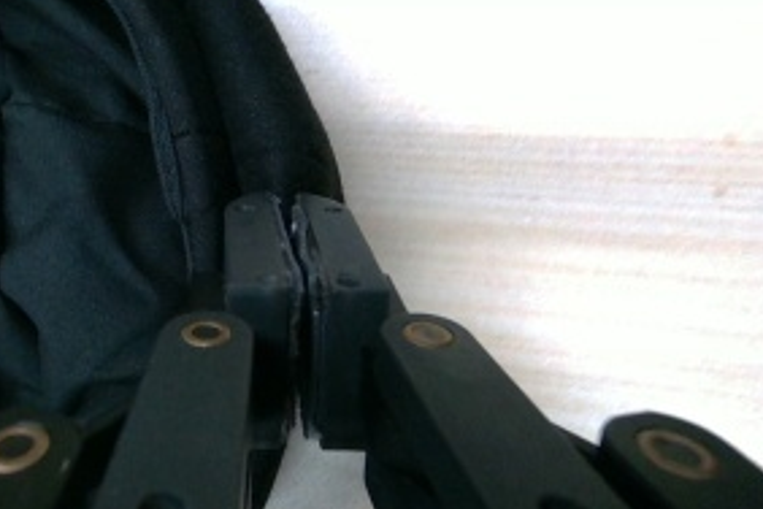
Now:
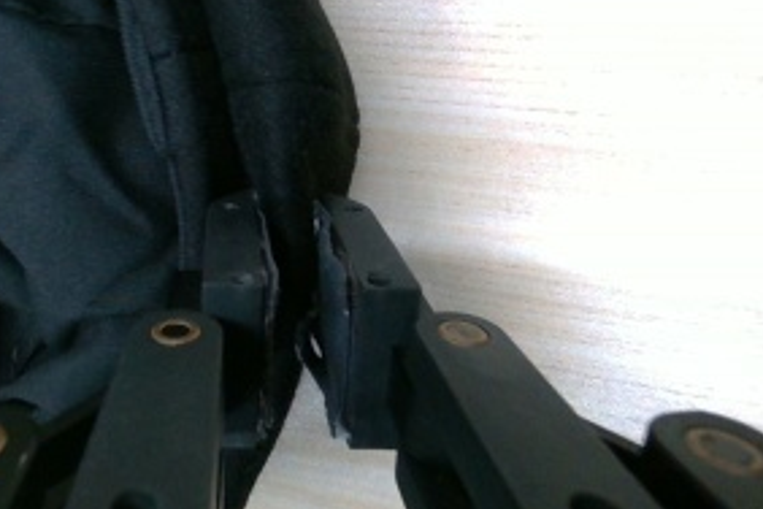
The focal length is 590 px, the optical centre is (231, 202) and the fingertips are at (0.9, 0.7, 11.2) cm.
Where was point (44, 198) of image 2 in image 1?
[64, 268]
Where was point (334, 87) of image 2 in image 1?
[323, 162]
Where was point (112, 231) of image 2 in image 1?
[122, 299]
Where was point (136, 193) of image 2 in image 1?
[146, 266]
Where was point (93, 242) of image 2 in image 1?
[104, 309]
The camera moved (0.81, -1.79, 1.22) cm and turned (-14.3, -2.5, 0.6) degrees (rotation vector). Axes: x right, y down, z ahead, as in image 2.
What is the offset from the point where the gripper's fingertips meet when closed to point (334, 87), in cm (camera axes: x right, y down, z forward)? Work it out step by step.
Same point in image 1: (323, 162)
Lens distortion: small
Without the rotation = (323, 162) rotated by (14.3, 2.5, -0.6) degrees = (354, 6)
Disparity in y = 6 − 87 = -81 px
Pixels from centre = 6 − 202 = -196 px
Depth = (focal length × move down − pixels from centre × move ahead) / disparity = (590 × (-1.79) − (-196) × 1.22) / (-81) = (-1056.1 − (-239.12)) / (-81) = -816.98 / (-81) = 10.1 cm
Right of the camera = (x − centre x) × depth / focal length = (334 − 231) × 10.1 / 590 = 1.8 cm
Down from the camera = (y − centre y) × depth / focal length = (87 − 202) × 10.1 / 590 = -2.0 cm
From the fingertips = (right, down, depth) − fingertips = (1.8, -2.0, 10.1) − (0.9, 0.7, 11.2) = (0.9, -2.7, -1.1) cm
Would closing now pinch that exact spot? no
